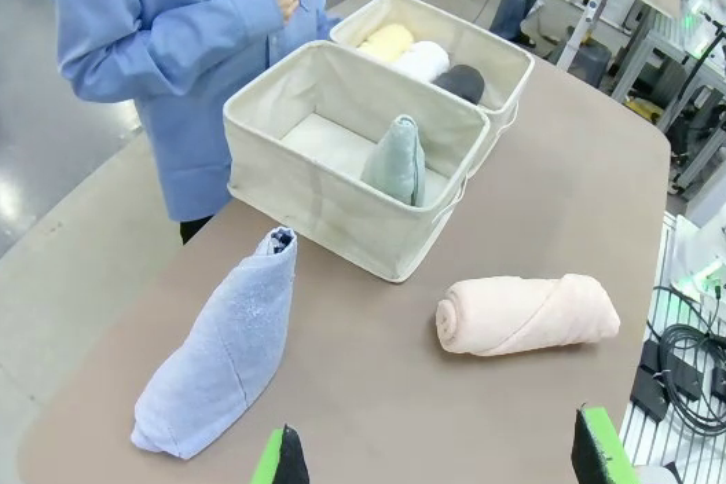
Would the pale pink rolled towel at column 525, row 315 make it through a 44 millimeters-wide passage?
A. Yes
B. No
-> B
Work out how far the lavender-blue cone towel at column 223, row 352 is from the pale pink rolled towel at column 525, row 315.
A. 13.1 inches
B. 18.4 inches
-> A
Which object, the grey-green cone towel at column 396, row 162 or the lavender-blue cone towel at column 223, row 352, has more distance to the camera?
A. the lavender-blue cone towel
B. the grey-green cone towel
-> B
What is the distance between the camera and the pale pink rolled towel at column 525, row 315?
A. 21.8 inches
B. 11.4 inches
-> A
